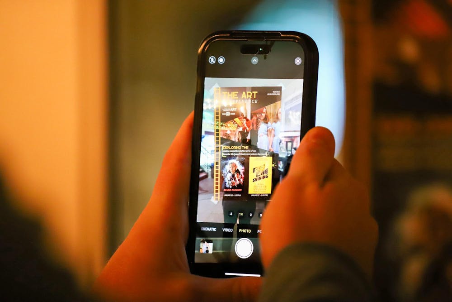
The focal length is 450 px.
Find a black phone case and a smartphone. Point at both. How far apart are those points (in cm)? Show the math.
Black phone case: pixel (198, 117), depth ≈ 27.5 cm
Smartphone: pixel (244, 141), depth ≈ 27.9 cm
Offset in the image plane ≈ 3.2 cm
Depth offset = 27.9 − 27.5 = 0.4 cm
Total distance = √(offset in the image plane² + depth offset²) = √(3.2² + 0.4²) = 3.2 cm
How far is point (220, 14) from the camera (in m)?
0.309
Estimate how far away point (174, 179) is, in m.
0.261
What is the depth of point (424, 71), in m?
0.335
